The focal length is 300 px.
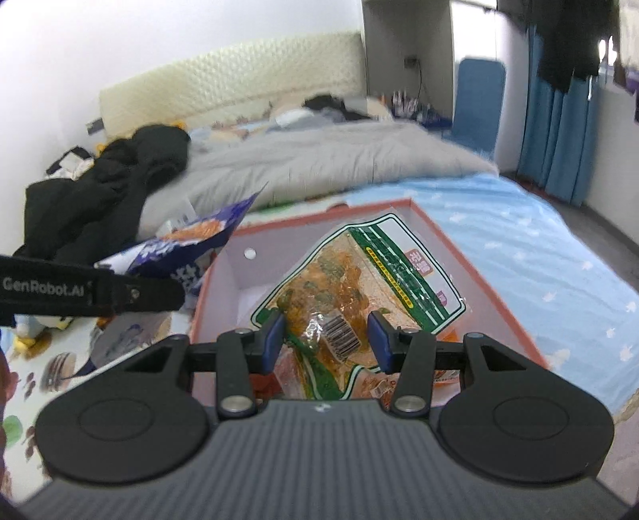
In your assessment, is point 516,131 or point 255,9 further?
point 516,131

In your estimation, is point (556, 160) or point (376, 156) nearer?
point (376, 156)

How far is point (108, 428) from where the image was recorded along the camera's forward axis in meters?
0.039

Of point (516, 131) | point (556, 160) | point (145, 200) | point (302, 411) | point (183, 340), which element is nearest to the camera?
point (302, 411)

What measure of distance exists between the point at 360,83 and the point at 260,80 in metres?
0.657

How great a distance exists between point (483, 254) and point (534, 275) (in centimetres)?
10.9

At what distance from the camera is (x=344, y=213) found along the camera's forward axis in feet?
1.473

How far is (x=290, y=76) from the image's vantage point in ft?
5.422

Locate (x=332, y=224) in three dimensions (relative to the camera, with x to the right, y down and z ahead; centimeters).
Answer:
(1.4, -3.6, 45.3)

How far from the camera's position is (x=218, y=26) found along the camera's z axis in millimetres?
1432

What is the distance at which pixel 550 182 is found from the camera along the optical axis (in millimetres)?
1624

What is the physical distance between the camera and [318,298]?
0.152 m

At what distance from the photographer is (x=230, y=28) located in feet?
4.786

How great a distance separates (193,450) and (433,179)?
0.794 m

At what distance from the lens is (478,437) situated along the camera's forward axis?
0.138ft

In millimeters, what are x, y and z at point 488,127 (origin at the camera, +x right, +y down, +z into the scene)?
(895, -660, 1342)

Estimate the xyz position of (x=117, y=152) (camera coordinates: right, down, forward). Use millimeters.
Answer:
(-662, -306, 745)

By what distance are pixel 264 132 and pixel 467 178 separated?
874 mm

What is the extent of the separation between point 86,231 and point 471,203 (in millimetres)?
957

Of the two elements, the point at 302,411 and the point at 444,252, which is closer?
the point at 302,411

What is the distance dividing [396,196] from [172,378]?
0.685m

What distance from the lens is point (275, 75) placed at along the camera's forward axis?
1631 mm

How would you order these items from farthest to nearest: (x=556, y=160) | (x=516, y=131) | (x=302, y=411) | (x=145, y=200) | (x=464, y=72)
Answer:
(x=516, y=131)
(x=556, y=160)
(x=464, y=72)
(x=145, y=200)
(x=302, y=411)
